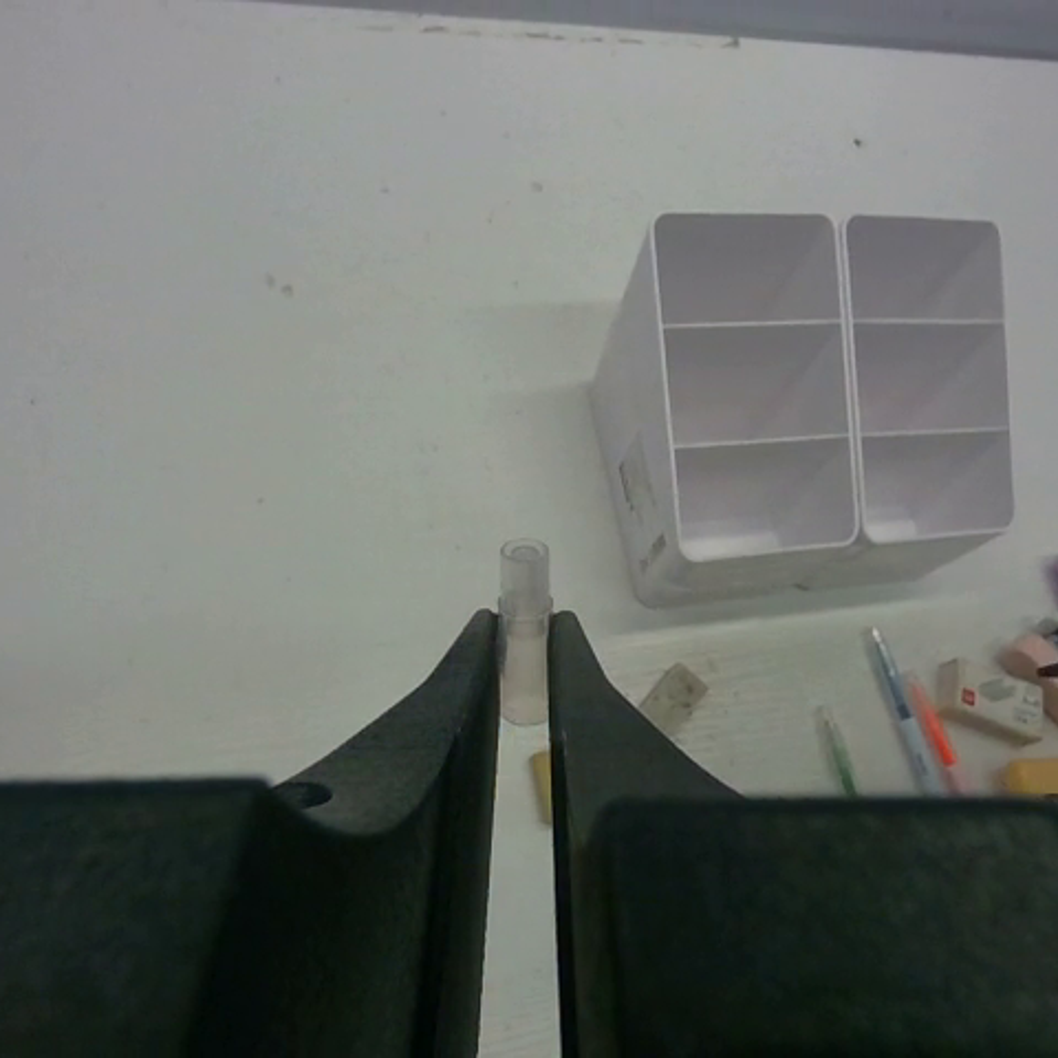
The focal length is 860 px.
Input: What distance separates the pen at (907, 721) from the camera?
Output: About 451 mm.
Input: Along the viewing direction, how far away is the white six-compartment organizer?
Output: About 445 mm.
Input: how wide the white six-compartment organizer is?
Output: About 214 mm.
